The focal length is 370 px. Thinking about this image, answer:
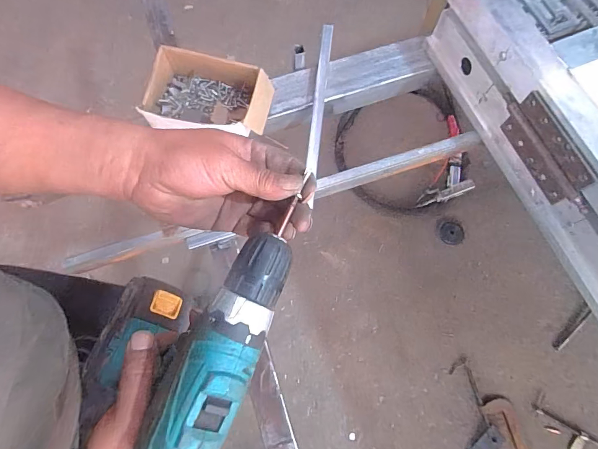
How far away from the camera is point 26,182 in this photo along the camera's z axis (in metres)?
0.293

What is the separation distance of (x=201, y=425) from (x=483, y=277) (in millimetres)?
1405

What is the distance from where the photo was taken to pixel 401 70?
703mm

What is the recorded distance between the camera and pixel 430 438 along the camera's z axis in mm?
1251

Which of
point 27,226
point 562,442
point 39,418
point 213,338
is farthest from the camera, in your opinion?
point 27,226

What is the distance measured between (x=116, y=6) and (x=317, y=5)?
1.119 meters

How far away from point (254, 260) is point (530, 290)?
1.478m

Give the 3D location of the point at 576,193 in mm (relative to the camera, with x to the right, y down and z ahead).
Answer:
(394, -43, 530)

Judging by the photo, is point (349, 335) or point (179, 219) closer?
point (179, 219)

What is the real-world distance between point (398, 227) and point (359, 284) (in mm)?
283

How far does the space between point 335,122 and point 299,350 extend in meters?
0.935

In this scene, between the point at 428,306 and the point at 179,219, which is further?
the point at 428,306

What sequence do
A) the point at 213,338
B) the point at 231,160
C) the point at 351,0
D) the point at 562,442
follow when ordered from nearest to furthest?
1. the point at 213,338
2. the point at 231,160
3. the point at 562,442
4. the point at 351,0

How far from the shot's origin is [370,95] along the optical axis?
71.1 cm

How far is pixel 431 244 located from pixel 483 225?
0.707ft

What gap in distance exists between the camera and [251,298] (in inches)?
9.68

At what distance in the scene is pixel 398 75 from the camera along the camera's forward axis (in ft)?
2.295

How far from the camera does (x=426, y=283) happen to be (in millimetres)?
1413

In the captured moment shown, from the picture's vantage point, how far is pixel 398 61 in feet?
2.338

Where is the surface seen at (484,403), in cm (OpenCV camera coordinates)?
(64.3, 61.9, 128.9)

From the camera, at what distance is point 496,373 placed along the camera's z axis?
4.328 feet

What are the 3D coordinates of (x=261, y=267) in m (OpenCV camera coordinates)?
(-0.025, 0.029, 0.251)
